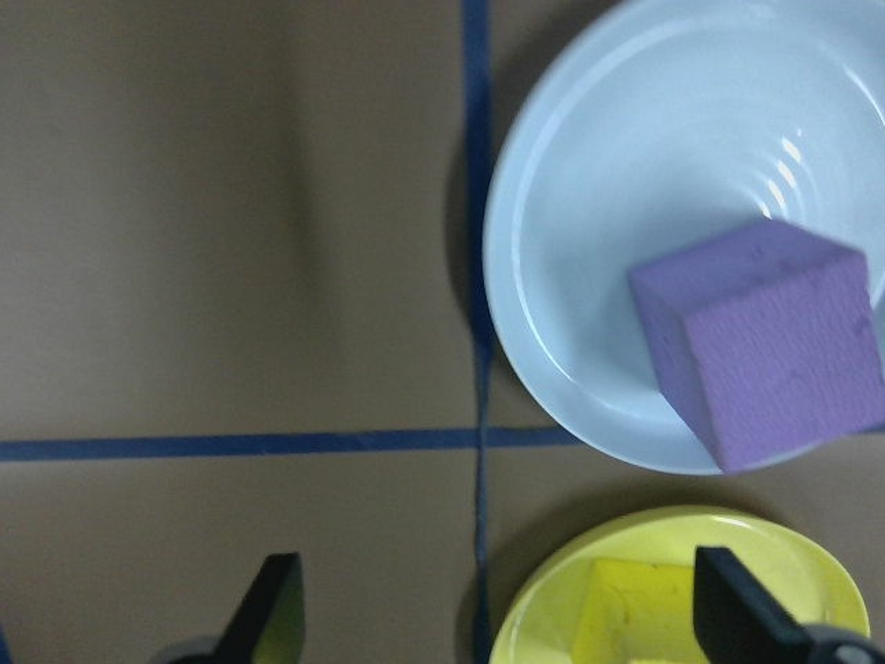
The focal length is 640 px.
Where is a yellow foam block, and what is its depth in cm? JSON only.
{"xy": [634, 621], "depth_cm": 29.1}
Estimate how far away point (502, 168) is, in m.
0.249
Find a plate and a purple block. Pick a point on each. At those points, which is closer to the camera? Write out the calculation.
Plate: at (689, 121), depth ≈ 24.7 cm
Purple block: at (757, 314), depth ≈ 21.6 cm
Compare the depths: 21.6 < 24.7
Closer to the camera: purple block
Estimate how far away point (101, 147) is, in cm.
24.9
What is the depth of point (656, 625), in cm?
28.7
